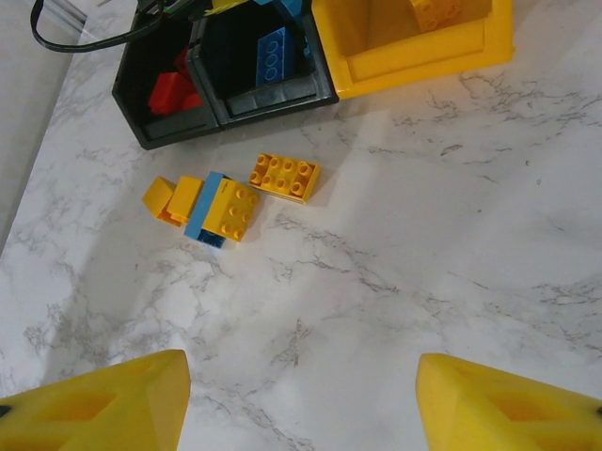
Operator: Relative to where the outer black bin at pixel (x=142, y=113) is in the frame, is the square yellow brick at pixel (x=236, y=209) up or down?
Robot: down
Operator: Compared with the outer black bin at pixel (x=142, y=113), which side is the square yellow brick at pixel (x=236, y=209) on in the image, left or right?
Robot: right
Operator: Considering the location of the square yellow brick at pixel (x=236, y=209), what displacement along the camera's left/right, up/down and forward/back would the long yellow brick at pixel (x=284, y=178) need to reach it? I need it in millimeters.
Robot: 42 to the left, 26 down, 12 forward
